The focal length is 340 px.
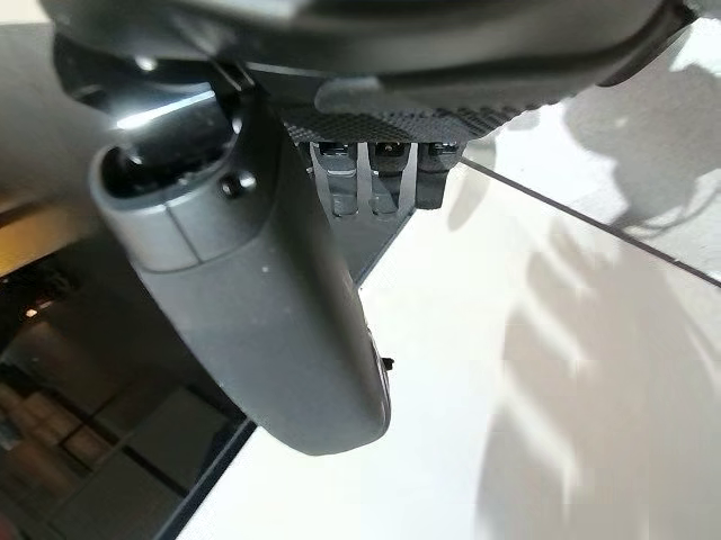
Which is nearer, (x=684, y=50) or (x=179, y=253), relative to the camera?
(x=179, y=253)

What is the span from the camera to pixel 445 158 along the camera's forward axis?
0.15 meters

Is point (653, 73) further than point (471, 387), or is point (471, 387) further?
point (653, 73)

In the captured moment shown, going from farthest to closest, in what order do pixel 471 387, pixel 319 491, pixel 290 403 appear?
pixel 471 387
pixel 319 491
pixel 290 403

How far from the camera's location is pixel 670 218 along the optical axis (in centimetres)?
59.6

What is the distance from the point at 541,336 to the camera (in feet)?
1.29

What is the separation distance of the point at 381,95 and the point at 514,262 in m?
0.48

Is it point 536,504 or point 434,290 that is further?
point 434,290

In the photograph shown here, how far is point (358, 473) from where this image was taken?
0.744 feet

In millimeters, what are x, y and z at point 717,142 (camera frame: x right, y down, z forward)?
(546, -211, 513)

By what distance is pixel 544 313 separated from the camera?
42.6 centimetres

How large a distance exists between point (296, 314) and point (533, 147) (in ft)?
2.28

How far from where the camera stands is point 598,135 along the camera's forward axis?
0.57 m

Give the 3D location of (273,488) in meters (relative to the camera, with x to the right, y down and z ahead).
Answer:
(-0.052, 0.126, 0.207)

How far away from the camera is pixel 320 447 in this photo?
96mm

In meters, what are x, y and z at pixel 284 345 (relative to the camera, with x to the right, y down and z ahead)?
(-0.015, 0.013, 0.068)

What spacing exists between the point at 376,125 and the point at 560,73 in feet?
0.11

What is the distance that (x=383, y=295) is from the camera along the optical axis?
371 mm

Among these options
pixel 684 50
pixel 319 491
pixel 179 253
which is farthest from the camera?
pixel 684 50

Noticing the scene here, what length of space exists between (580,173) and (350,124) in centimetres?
69.1

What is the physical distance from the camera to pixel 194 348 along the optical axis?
2.59 inches

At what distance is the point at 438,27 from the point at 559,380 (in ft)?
1.27

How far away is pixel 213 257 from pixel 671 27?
0.292 feet
